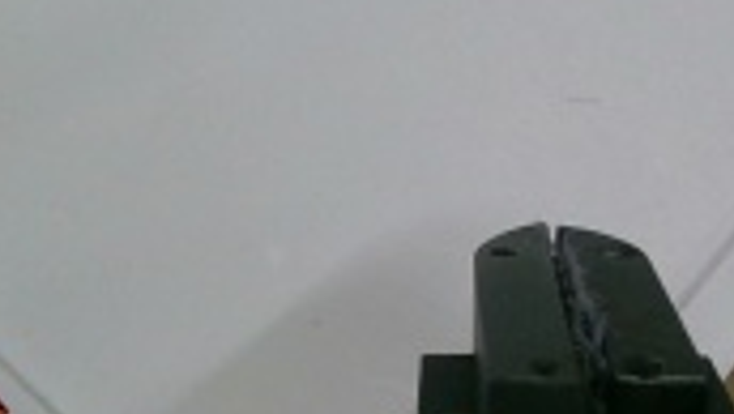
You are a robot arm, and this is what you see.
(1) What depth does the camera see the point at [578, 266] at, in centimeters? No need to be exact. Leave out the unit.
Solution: 9
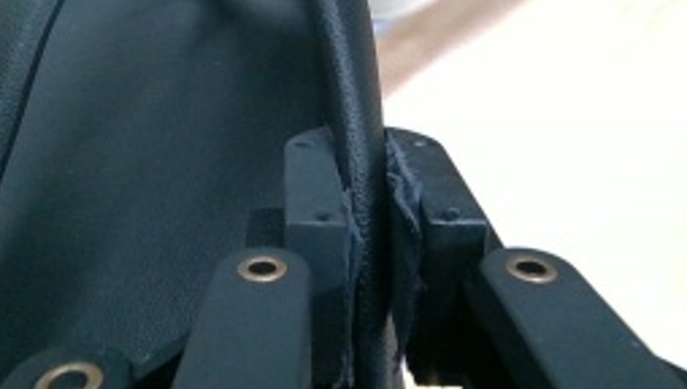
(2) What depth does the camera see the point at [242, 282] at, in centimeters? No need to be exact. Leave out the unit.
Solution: 7
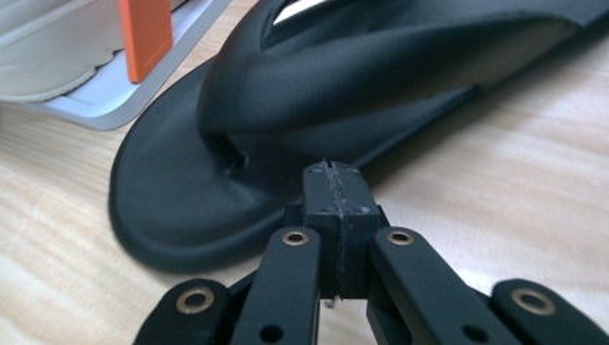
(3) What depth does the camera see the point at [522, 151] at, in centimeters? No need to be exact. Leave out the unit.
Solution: 14
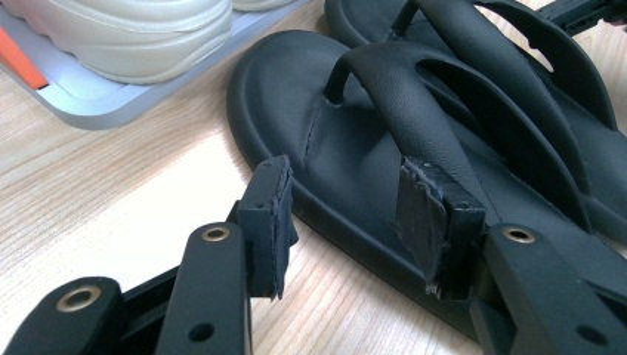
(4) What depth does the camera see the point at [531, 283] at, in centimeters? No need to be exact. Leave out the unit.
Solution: 6
